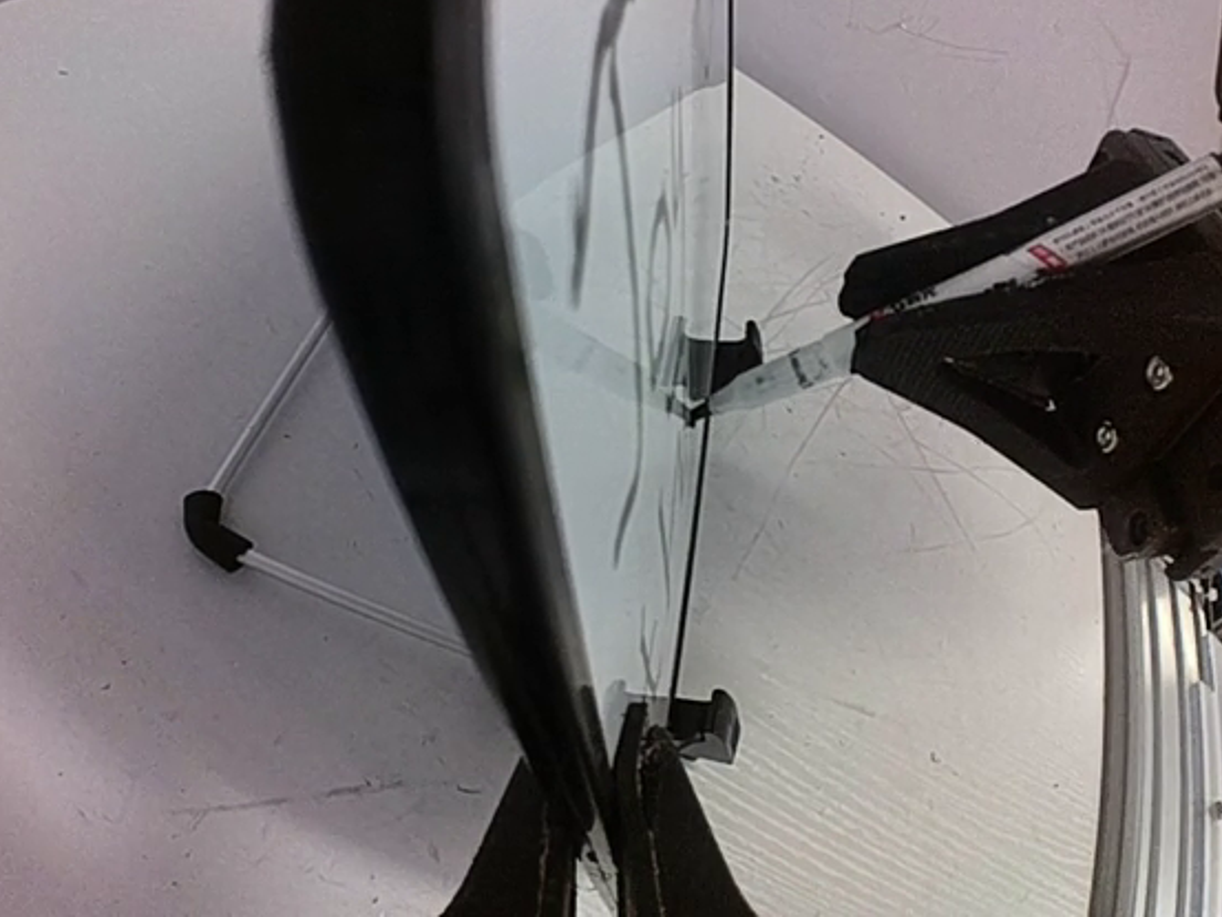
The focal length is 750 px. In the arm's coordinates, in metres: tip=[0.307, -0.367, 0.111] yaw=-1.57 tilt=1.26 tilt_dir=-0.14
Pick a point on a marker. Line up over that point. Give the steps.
Marker: at (1201, 186)
Going straight down, the gripper lands at: (438, 849)
Error right in the image ≈ 0.092 m
Error up in the image ≈ 0.079 m
Image right, in the arm's axes = (cos(yaw), sin(yaw)) = (cos(-1.57), sin(-1.57)) = (0.001, -1.000)
Image up, in the arm's axes = (-sin(yaw), cos(yaw)) = (1.000, 0.001)
Move = error right × image right + error up × image up = 0.092 × (0.001, -1.000) + 0.079 × (1.000, 0.001) = (0.079, -0.092) m
Target = tip + move = (0.307, -0.367) + (0.079, -0.092) = (0.386, -0.459) m
Length of the move = √(0.079² + (-0.092)²) = 0.121 m
Lined up before the move (within 0.02 m)? 0.121 ≥ 0.02, so no
